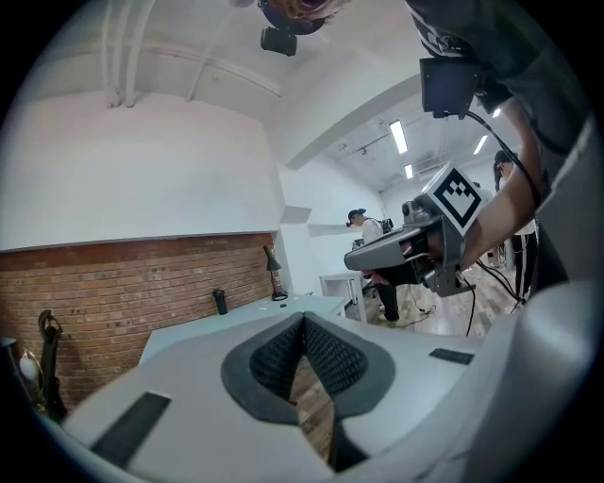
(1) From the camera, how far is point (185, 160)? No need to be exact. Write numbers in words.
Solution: Three feet
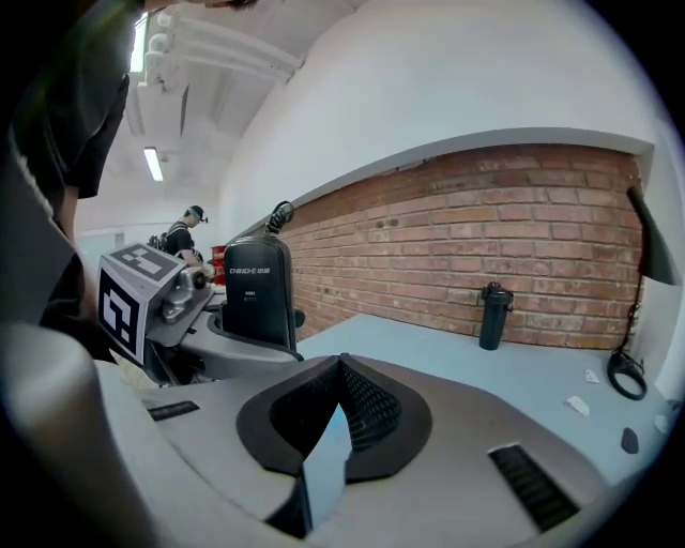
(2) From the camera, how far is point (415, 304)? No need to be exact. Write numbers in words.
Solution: Two feet
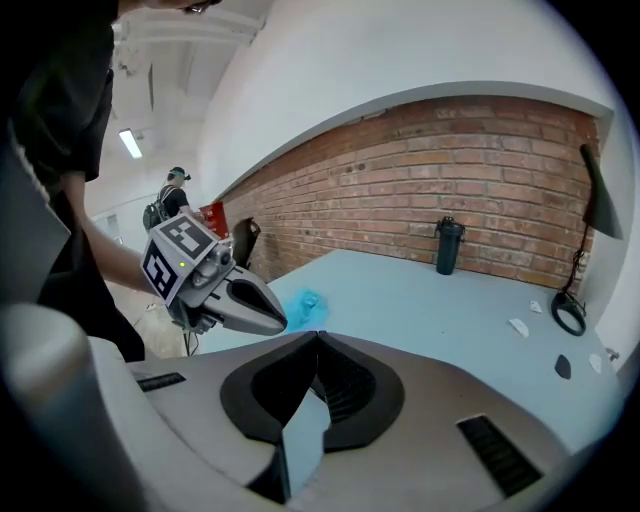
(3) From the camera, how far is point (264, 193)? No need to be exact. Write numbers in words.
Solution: Four feet
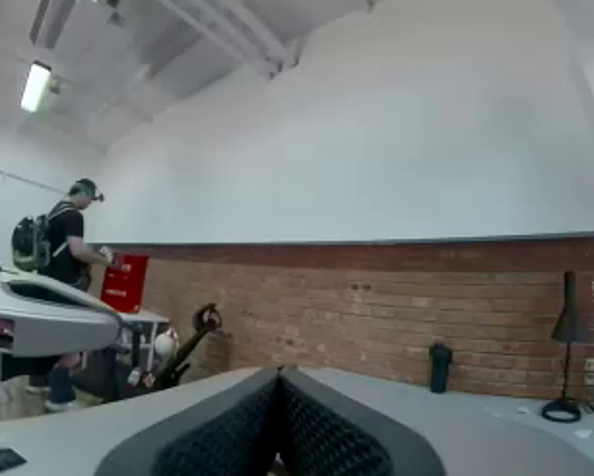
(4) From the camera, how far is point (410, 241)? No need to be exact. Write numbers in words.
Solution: Four feet
